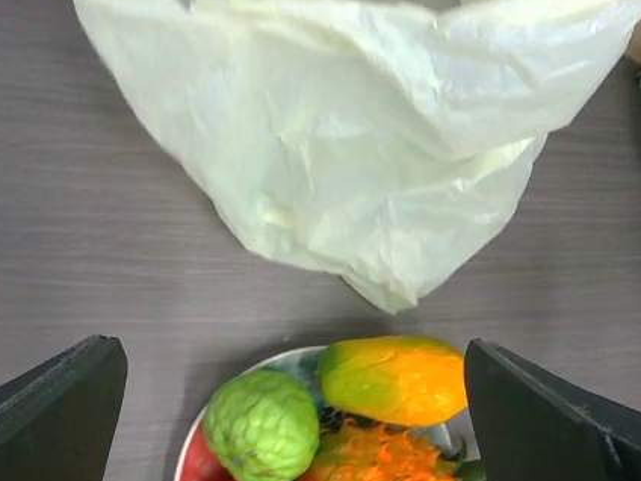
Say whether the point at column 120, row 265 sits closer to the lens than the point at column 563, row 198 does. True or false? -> True.
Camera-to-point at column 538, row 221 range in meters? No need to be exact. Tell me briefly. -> That's 0.52 meters.
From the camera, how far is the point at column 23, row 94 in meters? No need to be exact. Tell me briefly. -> Looks like 0.41 meters.
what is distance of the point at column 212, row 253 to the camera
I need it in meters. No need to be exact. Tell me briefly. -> Looks like 0.44 meters.
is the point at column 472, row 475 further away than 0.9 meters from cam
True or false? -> False.
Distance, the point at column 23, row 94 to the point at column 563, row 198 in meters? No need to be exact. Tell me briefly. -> Straight line: 0.44 meters.
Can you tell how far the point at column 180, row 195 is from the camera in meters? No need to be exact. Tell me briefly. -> 0.43 meters or so.
